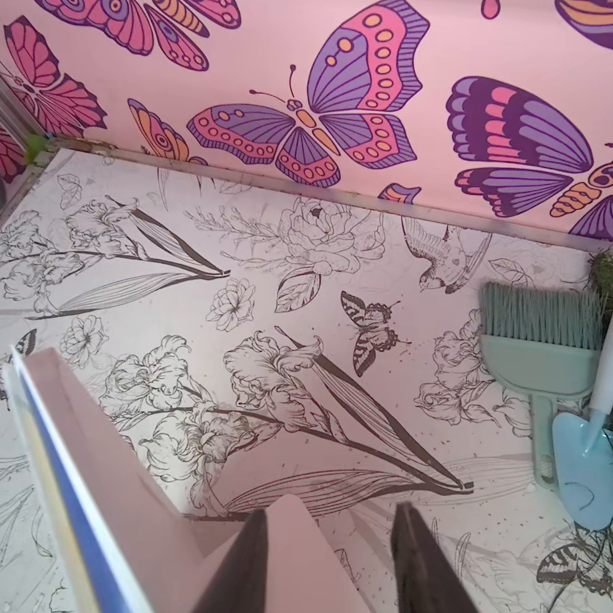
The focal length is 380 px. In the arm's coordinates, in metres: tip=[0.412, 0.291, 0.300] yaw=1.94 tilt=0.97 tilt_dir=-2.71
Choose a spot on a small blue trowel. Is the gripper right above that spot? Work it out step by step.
Small blue trowel: pixel (586, 444)
Going straight down, the gripper lands at: (359, 539)
Gap right in the image ≈ 0.211 m
Gap up in the image ≈ 0.075 m
Image right, in the arm's axes = (cos(yaw), sin(yaw)) = (cos(1.94), sin(1.94)) = (-0.361, 0.933)
Image up, in the arm's axes = (-sin(yaw), cos(yaw)) = (-0.933, -0.361)
Move = gap right × image right + gap up × image up = 0.211 × (-0.361, 0.933) + 0.075 × (-0.933, -0.361) = (-0.146, 0.170) m
New position = tip + move = (0.412, 0.291) + (-0.146, 0.170) = (0.266, 0.461) m
Length of the move = √((-0.146)² + 0.170²) = 0.224 m
Lined up (within 0.02 m)? 0.224 ≥ 0.02, so no
